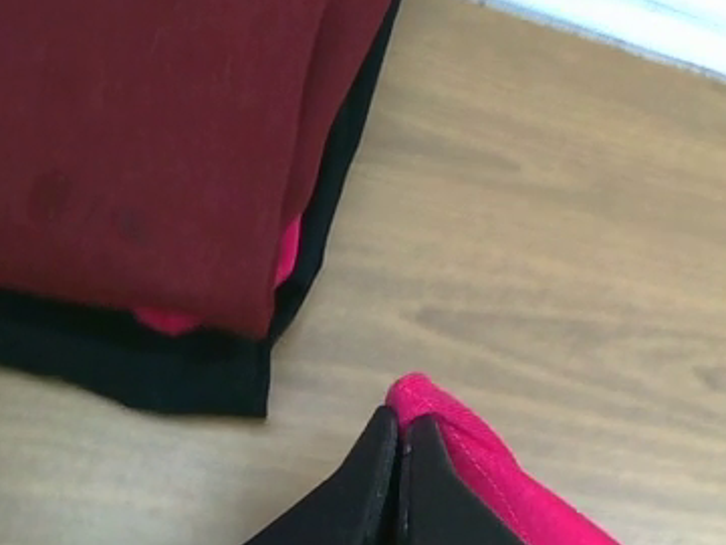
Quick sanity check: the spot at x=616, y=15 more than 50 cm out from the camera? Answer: no
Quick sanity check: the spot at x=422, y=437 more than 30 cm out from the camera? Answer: no
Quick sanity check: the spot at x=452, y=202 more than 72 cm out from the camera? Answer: no
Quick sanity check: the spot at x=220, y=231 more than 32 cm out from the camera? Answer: no
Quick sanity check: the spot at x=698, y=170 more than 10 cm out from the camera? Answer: yes
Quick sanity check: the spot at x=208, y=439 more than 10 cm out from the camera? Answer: yes
